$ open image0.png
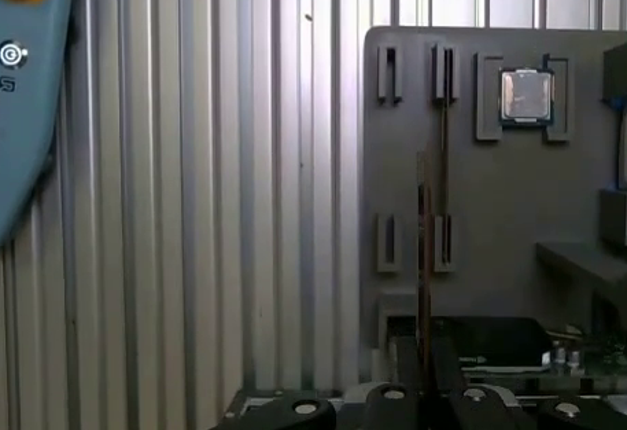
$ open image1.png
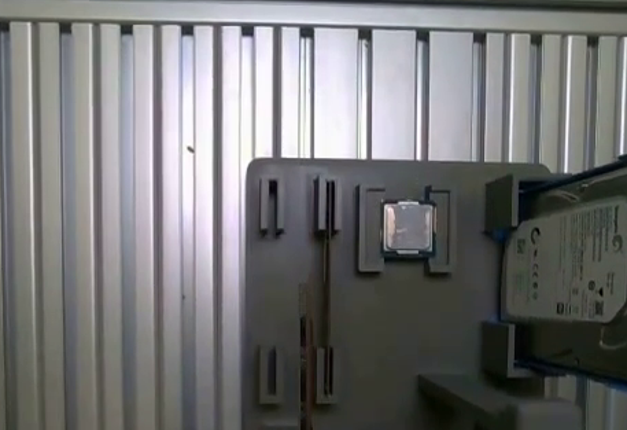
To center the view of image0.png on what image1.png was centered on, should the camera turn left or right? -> Right.
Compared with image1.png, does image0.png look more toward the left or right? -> Left.
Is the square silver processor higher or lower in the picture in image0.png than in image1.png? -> Higher.
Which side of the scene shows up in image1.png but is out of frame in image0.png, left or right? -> Right.
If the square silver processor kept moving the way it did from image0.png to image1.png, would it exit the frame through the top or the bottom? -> The bottom.
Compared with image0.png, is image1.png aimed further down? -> No.
